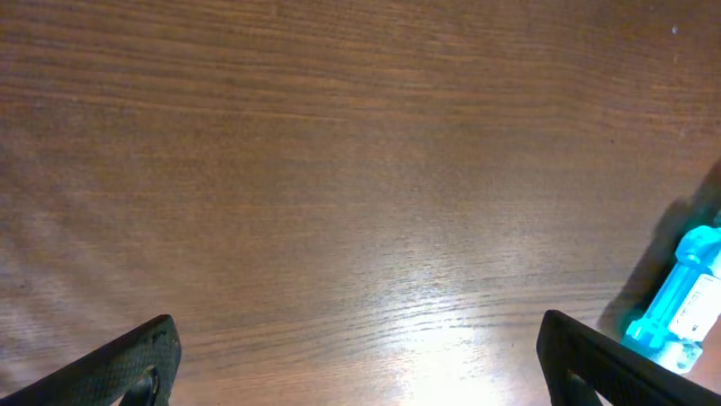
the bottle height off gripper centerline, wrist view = down 177 mm
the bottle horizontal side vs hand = right
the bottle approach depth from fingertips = 168 mm
